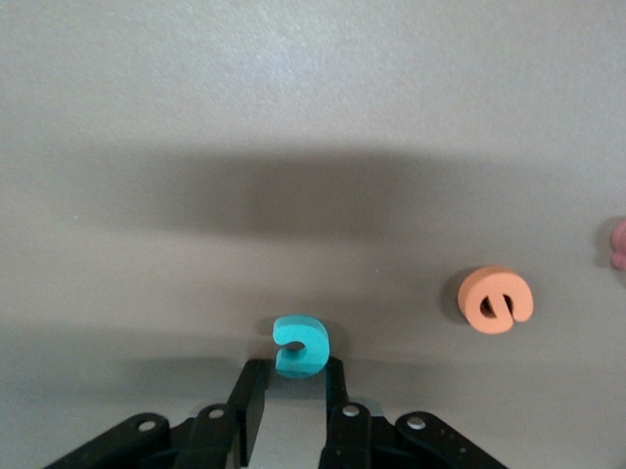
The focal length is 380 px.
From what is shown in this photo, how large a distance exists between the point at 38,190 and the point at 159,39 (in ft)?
0.22

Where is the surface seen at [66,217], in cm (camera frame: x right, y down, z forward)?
(-9.0, -0.8, 13.5)

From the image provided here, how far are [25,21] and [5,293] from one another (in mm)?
97

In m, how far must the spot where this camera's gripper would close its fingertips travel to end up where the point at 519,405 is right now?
0.10

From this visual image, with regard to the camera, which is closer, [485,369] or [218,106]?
[218,106]

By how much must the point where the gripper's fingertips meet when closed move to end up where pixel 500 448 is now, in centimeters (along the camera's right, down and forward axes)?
(9.5, 3.5, 0.9)

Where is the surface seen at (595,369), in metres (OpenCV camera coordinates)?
(0.120, 0.056, 0.161)

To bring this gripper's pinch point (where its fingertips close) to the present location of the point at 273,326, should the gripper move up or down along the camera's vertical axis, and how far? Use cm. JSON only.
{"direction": "up", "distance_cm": 2.7}

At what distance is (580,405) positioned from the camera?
16.7 cm

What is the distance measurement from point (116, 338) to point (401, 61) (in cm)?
14.8

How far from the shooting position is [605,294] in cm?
15.1

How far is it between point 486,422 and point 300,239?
0.391 feet

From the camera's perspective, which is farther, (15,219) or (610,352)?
(610,352)

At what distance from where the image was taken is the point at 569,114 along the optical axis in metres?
0.13

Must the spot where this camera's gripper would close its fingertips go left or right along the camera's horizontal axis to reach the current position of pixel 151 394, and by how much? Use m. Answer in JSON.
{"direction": "left", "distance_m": 0.059}

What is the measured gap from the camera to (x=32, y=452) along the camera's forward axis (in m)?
0.17

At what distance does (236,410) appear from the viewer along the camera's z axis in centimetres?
12.2

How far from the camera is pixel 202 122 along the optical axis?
127mm

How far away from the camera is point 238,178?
133mm

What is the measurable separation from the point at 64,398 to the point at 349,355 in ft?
0.40

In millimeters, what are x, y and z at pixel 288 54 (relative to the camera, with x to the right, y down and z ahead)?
(-9, -59, 121)

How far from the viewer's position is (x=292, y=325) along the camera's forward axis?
14.3 centimetres

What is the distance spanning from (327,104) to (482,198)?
0.07m

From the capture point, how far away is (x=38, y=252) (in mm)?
139
